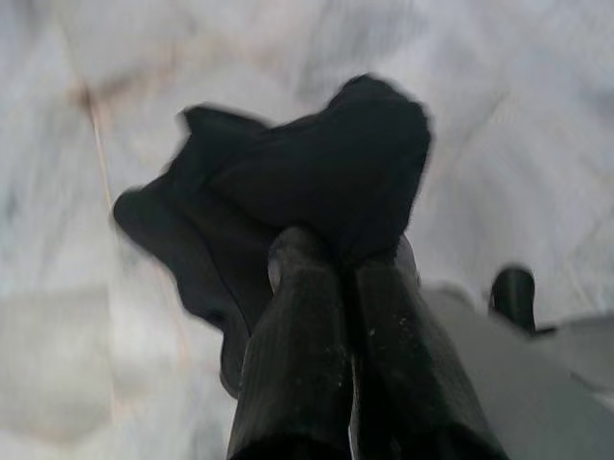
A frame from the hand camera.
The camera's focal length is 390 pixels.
> Roughly how far is the spot at (603, 27) from the spot at (583, 180) in the actual scene?
Just about 25.8 centimetres.
> Roughly how far is the spot at (514, 230) from the spot at (340, 268) in the actual scene?
Just about 64.5 centimetres.
> Roughly how far is the spot at (406, 36) from the spot at (160, 417) in the actual scene?
Just about 72.8 centimetres.
